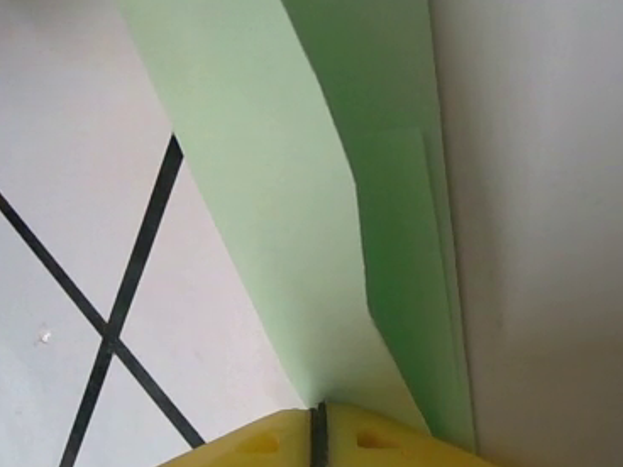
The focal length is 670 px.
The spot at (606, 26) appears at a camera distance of 6.4 centimetres.
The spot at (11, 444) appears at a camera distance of 16.7 centimetres.
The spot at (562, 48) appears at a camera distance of 6.7 centimetres.
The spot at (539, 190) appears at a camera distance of 7.2 centimetres.
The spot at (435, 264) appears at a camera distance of 8.1 centimetres.
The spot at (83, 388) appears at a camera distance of 14.0 centimetres.
